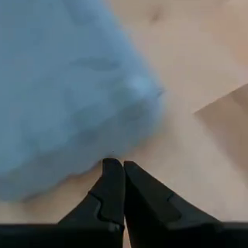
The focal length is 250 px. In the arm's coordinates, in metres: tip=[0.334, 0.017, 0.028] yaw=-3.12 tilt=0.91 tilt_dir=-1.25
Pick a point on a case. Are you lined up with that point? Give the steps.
Case: pixel (59, 91)
Where the gripper would land if it went straight down: (145, 196)
Offset right in the picture ≈ -0.039 m
Offset up in the picture ≈ 0.055 m
Picture right, in the arm's axes = (cos(yaw), sin(yaw)) = (cos(-3.12), sin(-3.12)) = (-1.000, -0.022)
Picture up, in the arm's axes = (-sin(yaw), cos(yaw)) = (0.022, -1.000)
Move = offset right * picture right + offset up * picture up = -0.039 * (-1.000, -0.022) + 0.055 * (0.022, -1.000) = (0.040, -0.054) m
Goal = tip + move = (0.334, 0.017) + (0.040, -0.054) = (0.374, -0.037) m
Distance to move = sqrt(0.040^2 + (-0.054)^2) = 0.067 m
Lined up (within 0.02 m)? 0.067 >= 0.02, so no
